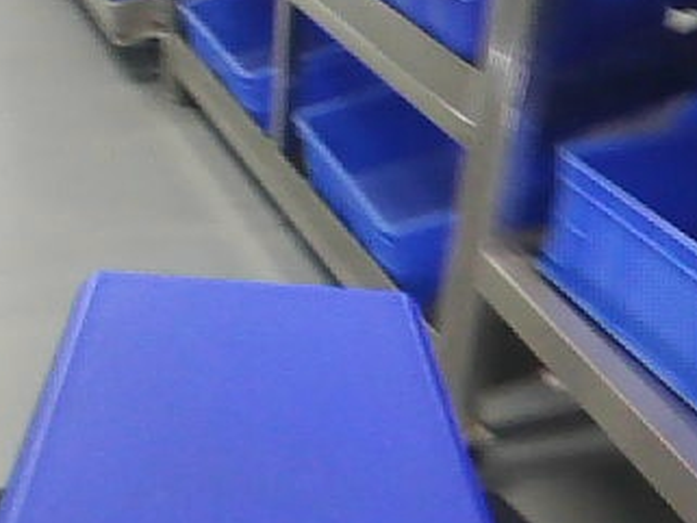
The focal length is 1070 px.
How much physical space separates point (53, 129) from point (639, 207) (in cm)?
162.7

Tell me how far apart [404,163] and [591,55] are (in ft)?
2.121

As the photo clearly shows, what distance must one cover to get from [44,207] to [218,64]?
48.0 centimetres

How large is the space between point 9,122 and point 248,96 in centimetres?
68.7

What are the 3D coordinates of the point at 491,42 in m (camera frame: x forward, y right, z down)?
(1.277, 0.163, -0.253)

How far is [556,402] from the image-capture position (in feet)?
5.654

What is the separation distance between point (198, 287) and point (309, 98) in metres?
1.903

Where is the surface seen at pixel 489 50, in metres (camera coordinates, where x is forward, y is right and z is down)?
(1.284, 0.162, -0.245)

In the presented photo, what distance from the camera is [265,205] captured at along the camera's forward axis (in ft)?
7.352

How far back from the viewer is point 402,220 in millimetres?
1793

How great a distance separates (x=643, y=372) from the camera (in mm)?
1200

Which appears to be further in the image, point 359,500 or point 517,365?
point 517,365

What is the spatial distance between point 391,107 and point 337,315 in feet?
6.011

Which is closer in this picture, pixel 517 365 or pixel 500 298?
pixel 500 298

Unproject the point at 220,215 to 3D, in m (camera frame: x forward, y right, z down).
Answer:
(2.191, -0.262, -0.094)

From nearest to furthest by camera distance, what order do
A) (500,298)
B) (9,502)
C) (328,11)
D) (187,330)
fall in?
(9,502)
(187,330)
(500,298)
(328,11)

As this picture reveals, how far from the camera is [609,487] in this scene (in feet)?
5.270

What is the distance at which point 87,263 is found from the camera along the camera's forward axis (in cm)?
199.6

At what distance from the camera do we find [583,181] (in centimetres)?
126.7

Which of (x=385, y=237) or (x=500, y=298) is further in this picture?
(x=385, y=237)

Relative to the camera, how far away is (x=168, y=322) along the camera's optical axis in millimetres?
137

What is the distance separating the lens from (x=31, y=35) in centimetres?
292.5

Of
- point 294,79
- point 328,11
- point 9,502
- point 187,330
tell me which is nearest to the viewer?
point 9,502
